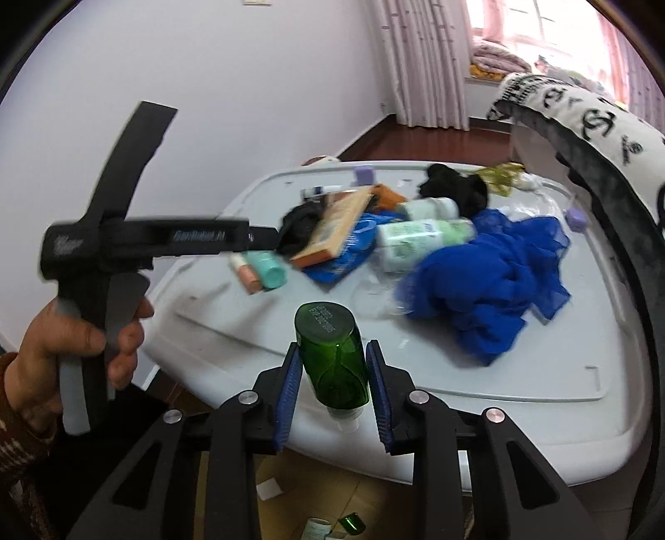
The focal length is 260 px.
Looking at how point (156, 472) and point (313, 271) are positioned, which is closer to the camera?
point (156, 472)

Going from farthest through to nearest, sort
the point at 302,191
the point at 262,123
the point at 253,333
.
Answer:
the point at 262,123, the point at 302,191, the point at 253,333

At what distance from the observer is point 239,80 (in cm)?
60.5

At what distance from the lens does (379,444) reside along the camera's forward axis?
157mm

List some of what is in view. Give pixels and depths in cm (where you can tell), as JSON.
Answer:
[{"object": "white wall", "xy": [228, 83], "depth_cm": 57.8}, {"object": "dark red-brown floor", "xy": [415, 141], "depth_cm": 154.1}, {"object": "bright window", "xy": [552, 20]}]

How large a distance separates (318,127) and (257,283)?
1.103 metres

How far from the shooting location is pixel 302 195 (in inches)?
15.36

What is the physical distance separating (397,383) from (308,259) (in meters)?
0.208

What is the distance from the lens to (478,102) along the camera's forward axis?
138.0 centimetres

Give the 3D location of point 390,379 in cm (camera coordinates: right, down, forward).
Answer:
(2.1, 3.5, 9.1)

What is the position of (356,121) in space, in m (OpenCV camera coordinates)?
(0.140, -1.069, 1.379)

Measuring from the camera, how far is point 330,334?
0.111 metres

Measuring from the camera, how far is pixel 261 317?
26.3 cm

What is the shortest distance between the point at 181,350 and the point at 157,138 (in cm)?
23.2

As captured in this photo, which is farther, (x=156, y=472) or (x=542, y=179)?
(x=542, y=179)

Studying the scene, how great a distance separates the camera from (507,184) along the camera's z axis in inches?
11.95

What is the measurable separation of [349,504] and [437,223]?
503 mm

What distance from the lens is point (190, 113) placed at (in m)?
0.518
